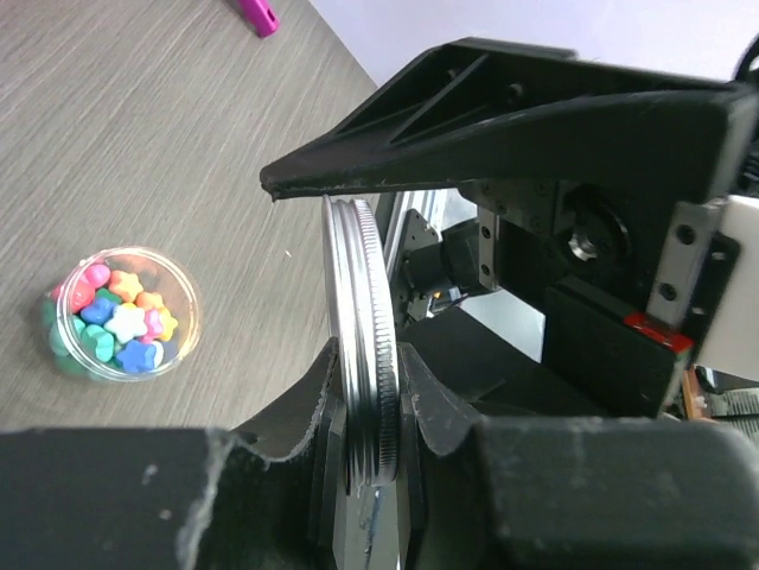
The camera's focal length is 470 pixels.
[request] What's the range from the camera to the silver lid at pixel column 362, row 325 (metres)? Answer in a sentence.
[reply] From where the picture was taken, the silver lid at pixel column 362, row 325 is about 0.097 m away.
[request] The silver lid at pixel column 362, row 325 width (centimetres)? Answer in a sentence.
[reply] The real-world width of the silver lid at pixel column 362, row 325 is close to 1.1 cm.
